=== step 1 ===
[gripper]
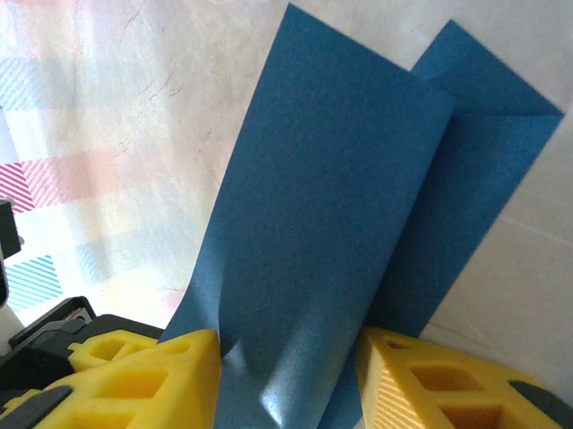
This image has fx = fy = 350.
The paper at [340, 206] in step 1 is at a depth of 77 mm.
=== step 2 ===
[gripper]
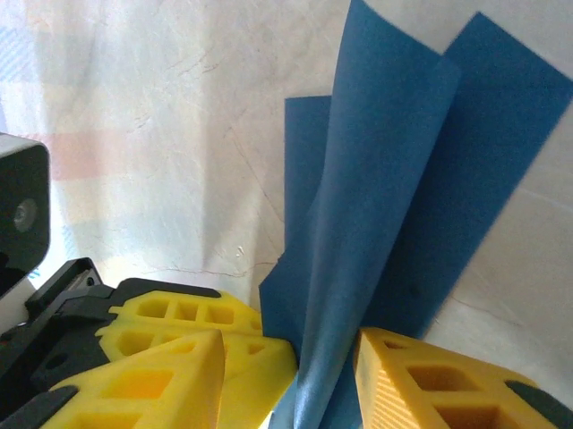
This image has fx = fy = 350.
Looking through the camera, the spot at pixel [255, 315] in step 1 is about 100 mm away.
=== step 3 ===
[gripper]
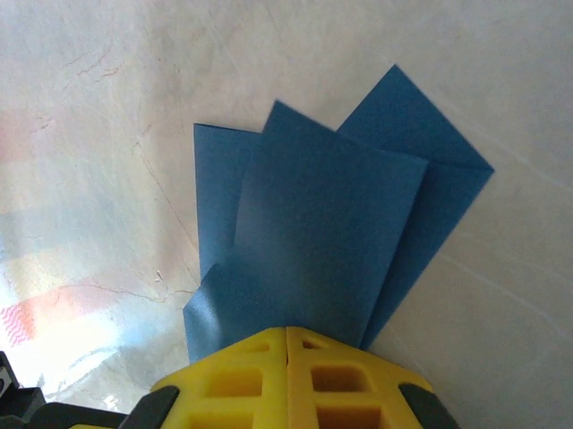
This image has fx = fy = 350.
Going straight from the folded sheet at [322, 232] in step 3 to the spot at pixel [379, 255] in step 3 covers 13 mm.
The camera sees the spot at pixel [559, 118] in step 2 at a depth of 62 mm.
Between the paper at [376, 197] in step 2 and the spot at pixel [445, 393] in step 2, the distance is 41 mm.
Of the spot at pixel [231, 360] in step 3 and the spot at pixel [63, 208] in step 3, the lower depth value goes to the spot at pixel [231, 360] in step 3.
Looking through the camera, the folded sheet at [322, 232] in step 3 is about 75 mm away.
